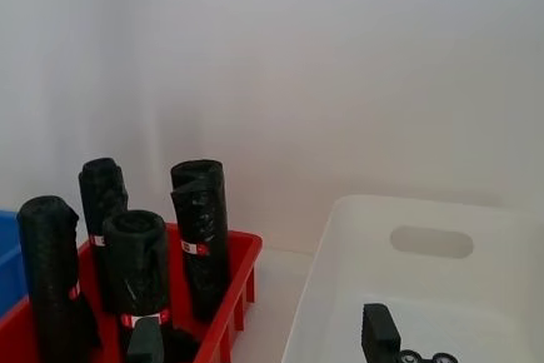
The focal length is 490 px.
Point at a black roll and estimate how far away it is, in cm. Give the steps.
Pixel: (198, 180)
Opposite edges: (182, 243), (226, 239)
Apparent size = √((226 - 182)² + (243 - 239)²) = 44 px
True size ≈ 4.1 cm
Distance from the camera = focal length × true size / apparent size = 490 × 4.1 / 44 = 45.7 cm
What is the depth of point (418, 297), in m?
0.51
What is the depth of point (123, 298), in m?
0.35
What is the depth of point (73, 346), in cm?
40.2
